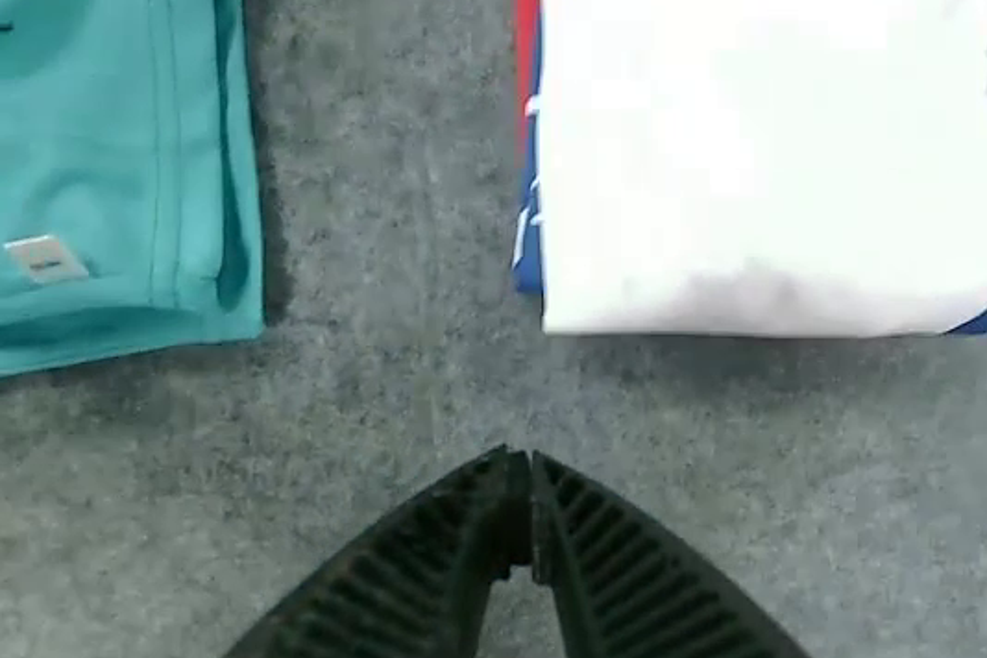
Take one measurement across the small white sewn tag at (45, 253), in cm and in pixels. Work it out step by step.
Actual size ~ 1.3 cm
Edges: (43, 235), (50, 281)
Size in the image = sqrt((50 - 43)**2 + (281 - 235)**2) = 47 px
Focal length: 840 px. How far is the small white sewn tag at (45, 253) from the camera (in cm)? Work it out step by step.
Distance = focal length * actual size / size in the image = 840 * 1.3 / 47 = 23.2 cm
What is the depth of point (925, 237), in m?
0.261
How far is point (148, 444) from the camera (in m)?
0.262
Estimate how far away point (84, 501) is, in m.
0.256
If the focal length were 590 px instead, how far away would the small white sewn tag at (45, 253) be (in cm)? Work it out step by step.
Distance = focal length * actual size / size in the image = 590 * 1.3 / 47 = 16.3 cm
